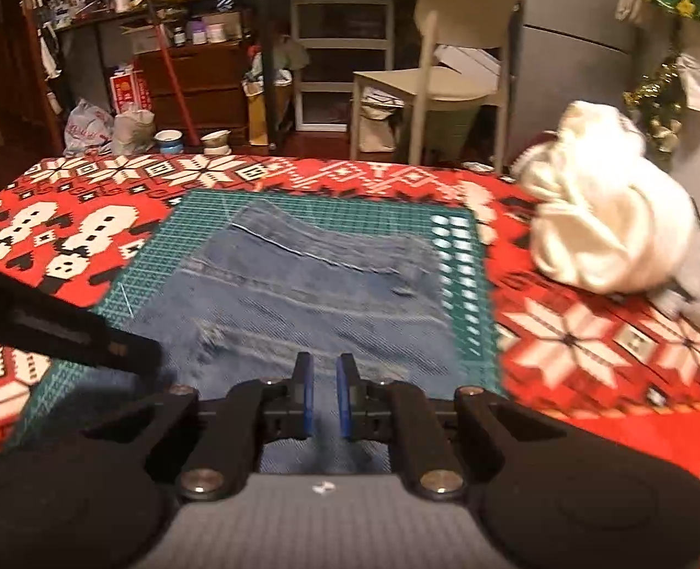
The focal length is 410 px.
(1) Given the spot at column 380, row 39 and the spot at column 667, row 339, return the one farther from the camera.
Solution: spot at column 380, row 39
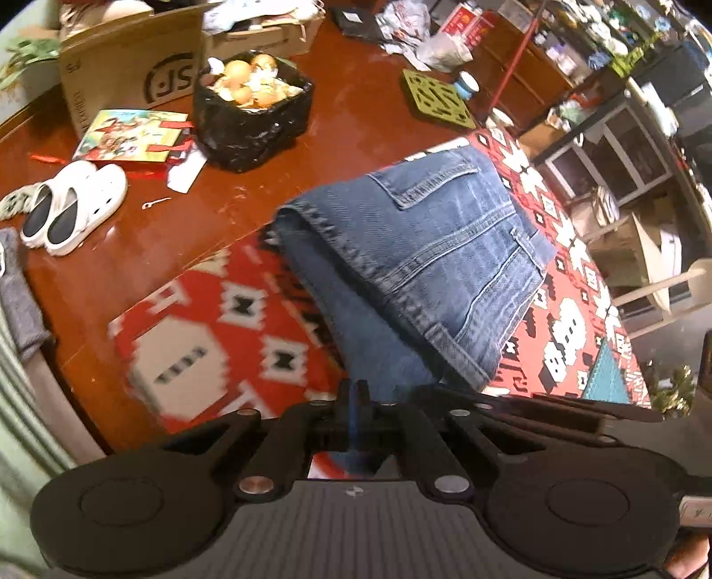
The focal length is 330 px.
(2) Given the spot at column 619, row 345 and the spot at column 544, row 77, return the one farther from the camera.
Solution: spot at column 544, row 77
